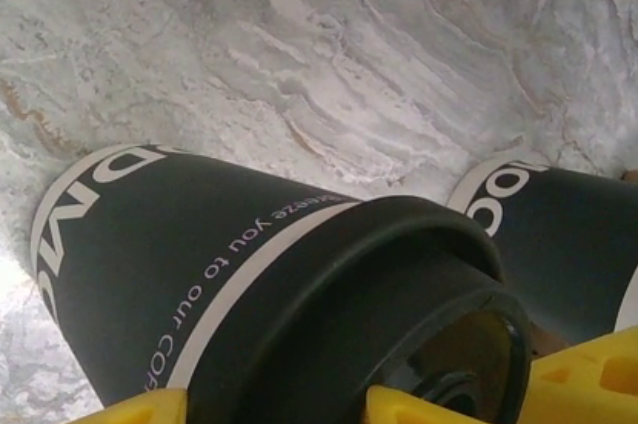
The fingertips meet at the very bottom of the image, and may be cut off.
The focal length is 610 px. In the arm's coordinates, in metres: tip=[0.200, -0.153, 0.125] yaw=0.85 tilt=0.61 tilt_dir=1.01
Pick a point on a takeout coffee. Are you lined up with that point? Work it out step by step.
Takeout coffee: pixel (176, 271)
Going straight down, the gripper lands at: (268, 422)
Error right in the picture ≈ 0.000 m
Error up in the picture ≈ 0.012 m
Picture right, in the arm's axes = (cos(yaw), sin(yaw)) = (cos(0.85), sin(0.85)) = (0.660, 0.751)
Picture up, in the arm's axes = (-sin(yaw), cos(yaw)) = (-0.751, 0.660)
Move = error right · picture right + error up · picture up = 0.000 · (0.660, 0.751) + 0.012 · (-0.751, 0.660) = (-0.009, 0.008) m
Target = tip + move = (0.200, -0.153) + (-0.009, 0.008) = (0.191, -0.145) m
Distance to move = √((-0.009)² + 0.008²) = 0.012 m
Lined up (within 0.02 m)? 0.012 < 0.02, so yes
